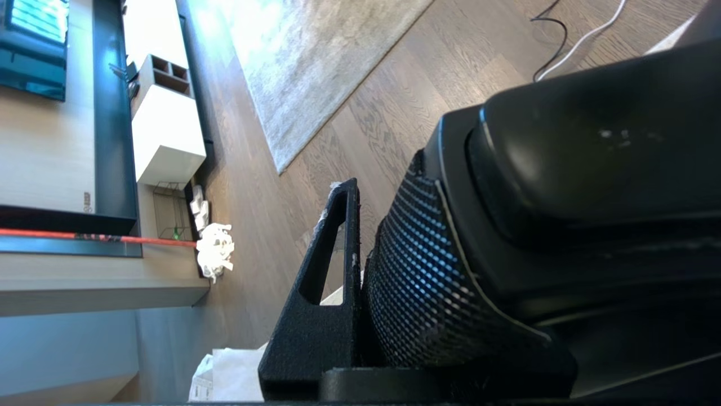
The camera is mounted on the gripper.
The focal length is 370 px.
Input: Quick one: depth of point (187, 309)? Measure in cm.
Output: 268.5
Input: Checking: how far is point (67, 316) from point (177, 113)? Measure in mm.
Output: 1778
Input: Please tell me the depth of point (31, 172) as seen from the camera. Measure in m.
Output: 2.270
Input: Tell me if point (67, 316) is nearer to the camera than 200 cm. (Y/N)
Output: N.
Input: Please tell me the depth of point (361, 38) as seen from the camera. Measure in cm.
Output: 183.6
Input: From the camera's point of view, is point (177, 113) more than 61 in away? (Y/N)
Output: Y.
